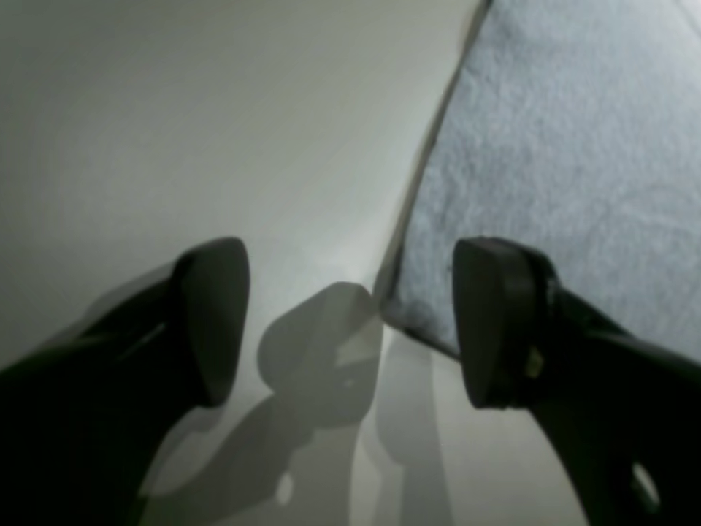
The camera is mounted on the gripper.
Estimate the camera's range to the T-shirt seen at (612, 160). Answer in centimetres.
Approximately 22.7 cm.
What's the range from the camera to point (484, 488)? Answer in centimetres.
Looks like 13.8 cm.
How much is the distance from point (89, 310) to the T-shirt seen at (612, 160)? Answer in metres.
Around 0.262 m, point to point.
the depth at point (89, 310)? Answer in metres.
Somewhere near 0.099 m.
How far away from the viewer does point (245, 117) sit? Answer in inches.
Roughly 5.1 in from the viewpoint.
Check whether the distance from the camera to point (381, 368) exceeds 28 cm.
No.
